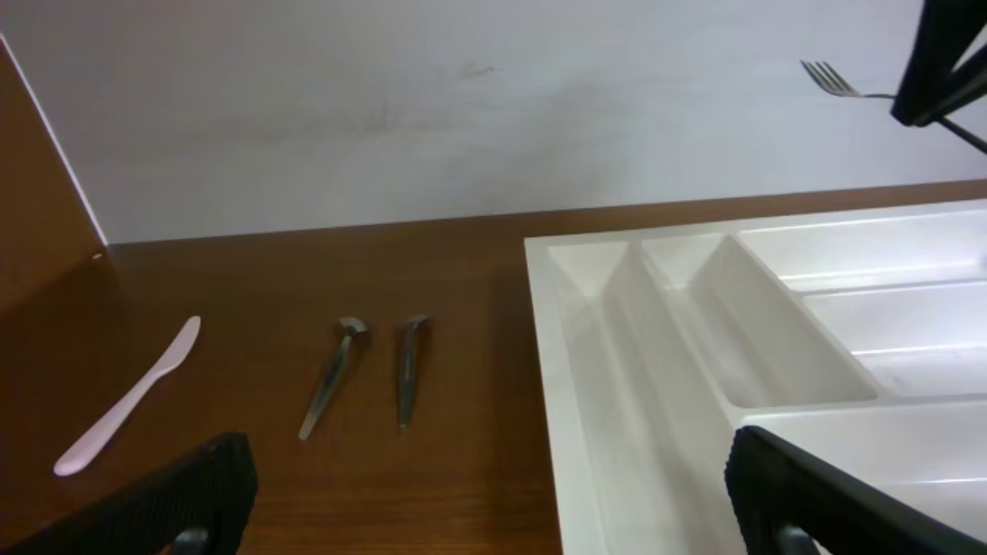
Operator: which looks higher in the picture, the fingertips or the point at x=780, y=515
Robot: the fingertips
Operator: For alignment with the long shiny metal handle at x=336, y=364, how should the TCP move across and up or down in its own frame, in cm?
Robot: 12.5 cm left, 16.1 cm down
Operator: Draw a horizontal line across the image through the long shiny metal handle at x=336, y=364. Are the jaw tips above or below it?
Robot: below
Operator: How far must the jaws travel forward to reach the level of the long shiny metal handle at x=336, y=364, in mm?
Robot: 252 mm
